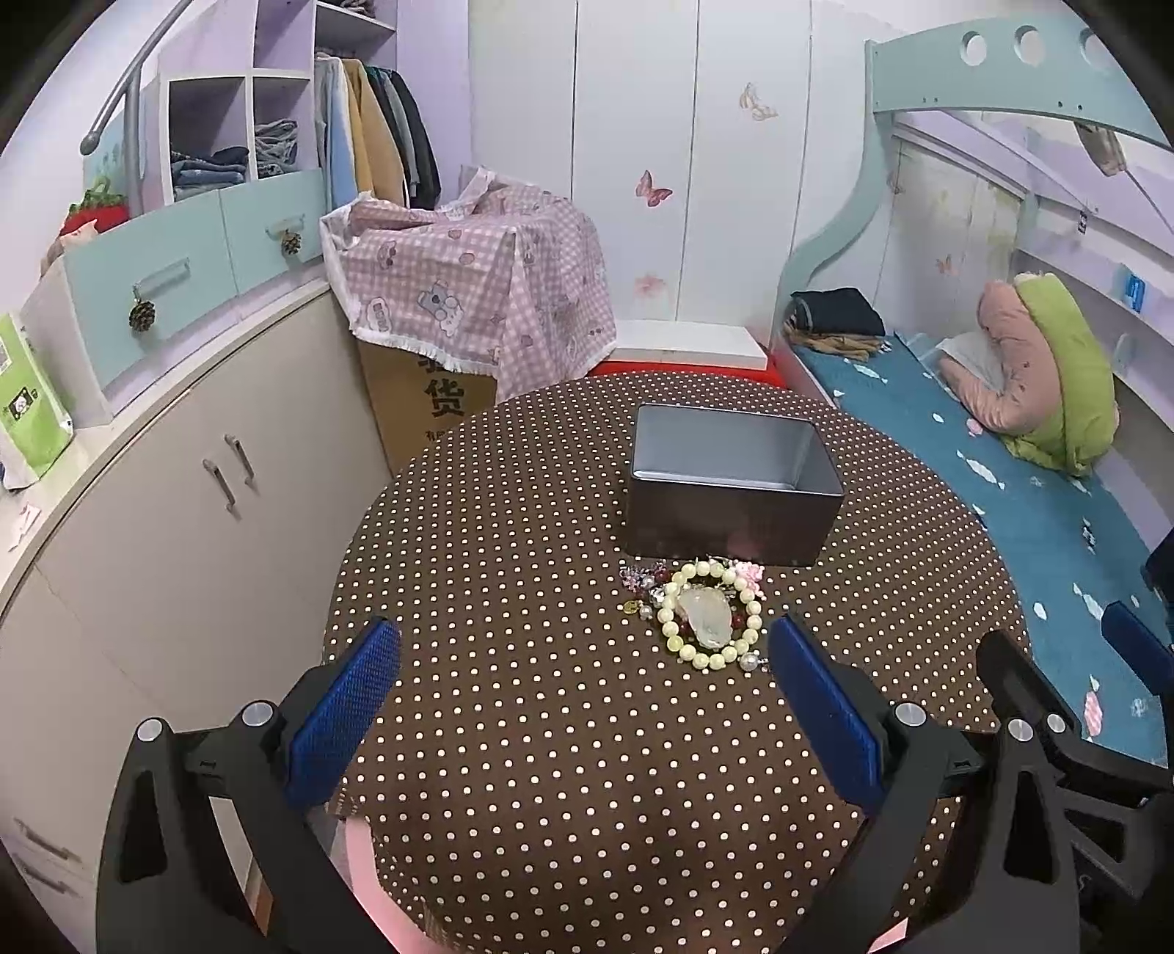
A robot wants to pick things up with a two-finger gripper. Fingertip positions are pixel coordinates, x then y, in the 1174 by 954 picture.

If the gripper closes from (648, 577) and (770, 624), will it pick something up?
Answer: No

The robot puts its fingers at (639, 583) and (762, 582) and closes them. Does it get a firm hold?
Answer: No

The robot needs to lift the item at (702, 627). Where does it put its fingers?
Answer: [[643, 625], [765, 608]]

